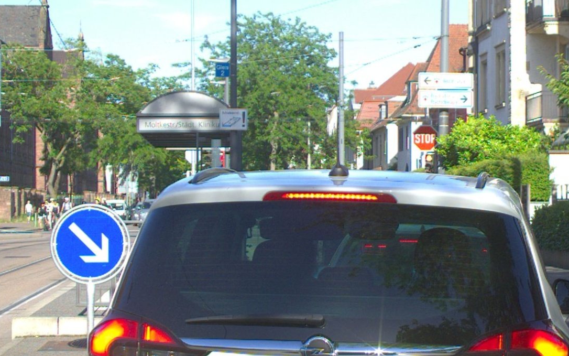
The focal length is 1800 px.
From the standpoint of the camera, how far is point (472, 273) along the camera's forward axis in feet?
19.3

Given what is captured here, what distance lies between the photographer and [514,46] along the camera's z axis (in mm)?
69940

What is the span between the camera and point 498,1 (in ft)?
244

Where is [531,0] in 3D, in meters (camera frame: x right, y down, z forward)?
(9.19, -6.54, 66.86)

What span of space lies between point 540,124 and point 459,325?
61.7 m

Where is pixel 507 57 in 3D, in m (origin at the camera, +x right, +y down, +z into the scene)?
(8.89, -4.77, 71.50)

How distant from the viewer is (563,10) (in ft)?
209

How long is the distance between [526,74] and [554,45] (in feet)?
4.83

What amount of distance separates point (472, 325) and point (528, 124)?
178 ft

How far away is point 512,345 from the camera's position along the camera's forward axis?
5.82 meters

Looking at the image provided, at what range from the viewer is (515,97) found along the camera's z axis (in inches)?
2758

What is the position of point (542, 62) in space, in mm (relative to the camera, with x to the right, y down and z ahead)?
(9579, -4277, 66807)

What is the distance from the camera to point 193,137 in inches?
1400

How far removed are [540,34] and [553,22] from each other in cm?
219

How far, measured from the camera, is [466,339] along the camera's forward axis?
19.2 feet

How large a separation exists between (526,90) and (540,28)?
2.37 m

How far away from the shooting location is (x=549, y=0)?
6583cm
